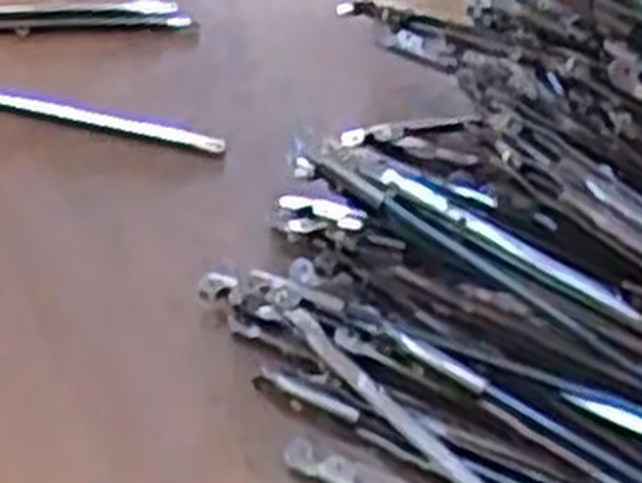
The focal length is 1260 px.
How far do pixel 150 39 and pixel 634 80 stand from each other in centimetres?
17.1

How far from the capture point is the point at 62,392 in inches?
12.20

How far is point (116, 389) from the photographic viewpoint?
310mm

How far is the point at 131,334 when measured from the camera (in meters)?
0.320

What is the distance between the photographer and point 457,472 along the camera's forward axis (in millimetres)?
284

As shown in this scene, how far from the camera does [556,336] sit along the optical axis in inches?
11.42

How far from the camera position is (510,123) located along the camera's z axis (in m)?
0.296

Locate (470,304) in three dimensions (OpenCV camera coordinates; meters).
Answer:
(0.034, 0.014, 0.296)

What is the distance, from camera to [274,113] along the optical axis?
37.1cm

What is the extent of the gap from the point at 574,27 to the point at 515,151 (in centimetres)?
3.2

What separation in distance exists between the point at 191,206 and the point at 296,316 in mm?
61

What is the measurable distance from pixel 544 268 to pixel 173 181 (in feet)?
0.374

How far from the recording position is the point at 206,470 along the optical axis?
295mm

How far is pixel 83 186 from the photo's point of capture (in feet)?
1.167

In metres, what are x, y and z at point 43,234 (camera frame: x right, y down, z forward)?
(-0.076, -0.002, 0.344)

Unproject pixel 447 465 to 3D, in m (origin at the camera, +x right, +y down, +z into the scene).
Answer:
(0.027, 0.048, 0.284)

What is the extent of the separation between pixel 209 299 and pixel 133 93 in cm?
8.8

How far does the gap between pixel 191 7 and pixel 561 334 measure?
18.2 cm
